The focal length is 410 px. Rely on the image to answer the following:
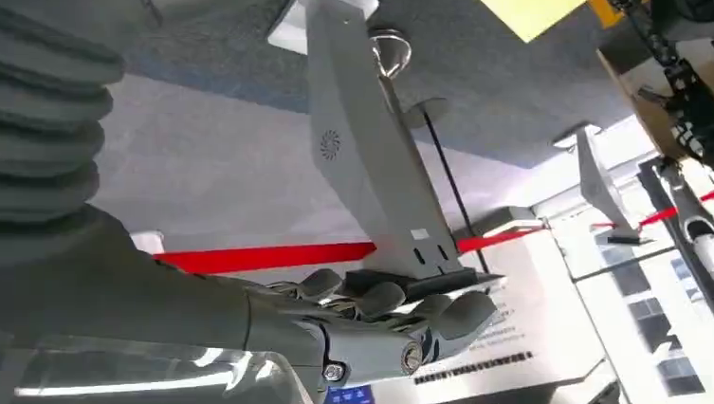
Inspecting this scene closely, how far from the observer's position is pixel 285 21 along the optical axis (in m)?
1.37

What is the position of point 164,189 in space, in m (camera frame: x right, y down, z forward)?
(-1.060, -0.070, 2.297)

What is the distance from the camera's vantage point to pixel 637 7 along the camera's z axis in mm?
1604

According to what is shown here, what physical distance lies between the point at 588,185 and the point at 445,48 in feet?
6.55

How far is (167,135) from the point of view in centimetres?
184.1

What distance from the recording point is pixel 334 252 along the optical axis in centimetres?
110.4

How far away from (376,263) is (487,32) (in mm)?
1237

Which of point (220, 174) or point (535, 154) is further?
point (535, 154)

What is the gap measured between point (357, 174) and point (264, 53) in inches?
27.07

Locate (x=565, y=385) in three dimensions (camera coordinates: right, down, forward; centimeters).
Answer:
(219.1, 192.9, 417.7)

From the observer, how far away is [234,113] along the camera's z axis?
1827mm

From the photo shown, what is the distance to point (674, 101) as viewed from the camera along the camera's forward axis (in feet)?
5.12

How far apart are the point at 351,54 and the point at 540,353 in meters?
4.30

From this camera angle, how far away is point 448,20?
1629mm

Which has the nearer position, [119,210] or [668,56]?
[668,56]

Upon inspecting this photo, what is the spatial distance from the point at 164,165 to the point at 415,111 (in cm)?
132.6

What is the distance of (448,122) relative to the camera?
247.1 cm

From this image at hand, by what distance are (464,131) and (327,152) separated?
1.61 metres

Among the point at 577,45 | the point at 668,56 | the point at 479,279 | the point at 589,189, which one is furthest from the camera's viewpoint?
the point at 589,189

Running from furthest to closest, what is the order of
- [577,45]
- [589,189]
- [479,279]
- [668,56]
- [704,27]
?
[589,189] → [577,45] → [668,56] → [479,279] → [704,27]

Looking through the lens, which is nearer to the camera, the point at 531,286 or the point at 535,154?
the point at 535,154

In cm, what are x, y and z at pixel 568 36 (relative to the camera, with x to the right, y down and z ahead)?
(104.7, -82.0, 198.9)

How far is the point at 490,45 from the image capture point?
187.5 centimetres
